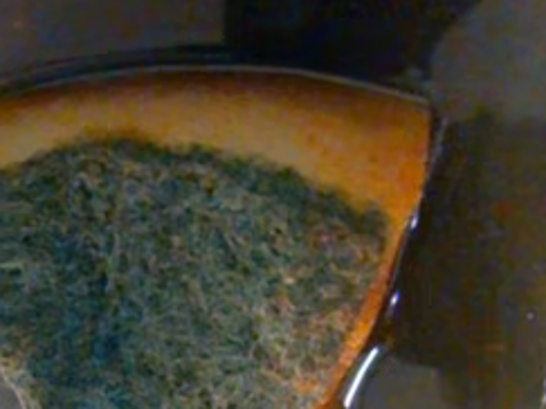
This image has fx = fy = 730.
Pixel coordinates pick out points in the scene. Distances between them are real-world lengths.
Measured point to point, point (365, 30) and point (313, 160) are 2.0 centimetres apart.
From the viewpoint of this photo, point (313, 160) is 8.4 centimetres away.
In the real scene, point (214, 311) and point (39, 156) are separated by 2.7 centimetres, point to point.
